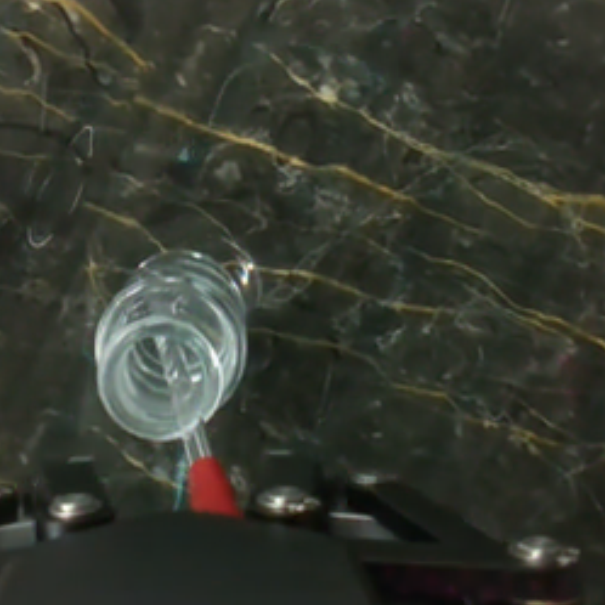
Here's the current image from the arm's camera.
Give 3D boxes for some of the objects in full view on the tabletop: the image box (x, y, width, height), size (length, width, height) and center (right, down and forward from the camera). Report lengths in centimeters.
small clear glass bottle: [95, 250, 153, 192]; [4.4, 4.0, 7.6]; [-4.0, 0.6, 34.4] cm

